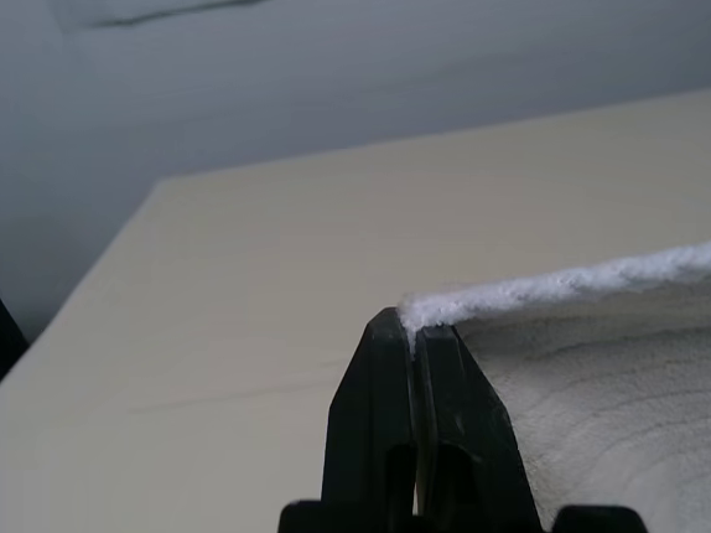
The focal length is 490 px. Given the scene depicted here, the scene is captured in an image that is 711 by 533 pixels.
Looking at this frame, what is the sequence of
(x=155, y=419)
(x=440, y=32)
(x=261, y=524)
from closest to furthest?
(x=261, y=524)
(x=155, y=419)
(x=440, y=32)

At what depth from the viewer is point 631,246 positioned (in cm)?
48.2

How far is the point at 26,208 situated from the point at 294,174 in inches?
35.35

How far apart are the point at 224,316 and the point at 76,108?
3.056 ft

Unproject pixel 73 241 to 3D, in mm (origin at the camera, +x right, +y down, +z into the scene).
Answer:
(-774, -70, 1343)

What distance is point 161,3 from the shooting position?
1024mm

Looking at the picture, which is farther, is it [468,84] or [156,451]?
[468,84]

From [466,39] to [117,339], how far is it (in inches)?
36.12

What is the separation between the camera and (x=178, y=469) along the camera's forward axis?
0.337 meters

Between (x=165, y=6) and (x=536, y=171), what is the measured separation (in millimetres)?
848

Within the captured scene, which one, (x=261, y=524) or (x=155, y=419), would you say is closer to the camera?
(x=261, y=524)

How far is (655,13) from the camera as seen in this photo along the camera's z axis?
40.48 inches

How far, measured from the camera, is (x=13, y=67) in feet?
3.582

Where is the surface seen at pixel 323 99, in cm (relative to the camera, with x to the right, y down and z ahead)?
(-7.1, -37.5, 110.7)

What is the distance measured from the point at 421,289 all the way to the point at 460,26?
78.2 centimetres

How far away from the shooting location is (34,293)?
145.7 centimetres

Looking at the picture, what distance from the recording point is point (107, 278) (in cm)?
60.2

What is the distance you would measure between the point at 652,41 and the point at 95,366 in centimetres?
121.2

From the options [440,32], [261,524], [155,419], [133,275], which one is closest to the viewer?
[261,524]

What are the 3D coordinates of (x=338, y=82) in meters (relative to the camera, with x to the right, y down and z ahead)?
(-0.037, -0.407, 1.087)

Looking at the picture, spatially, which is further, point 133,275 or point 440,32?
point 440,32

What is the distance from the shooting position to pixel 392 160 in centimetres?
79.3

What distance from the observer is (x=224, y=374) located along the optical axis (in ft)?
1.361
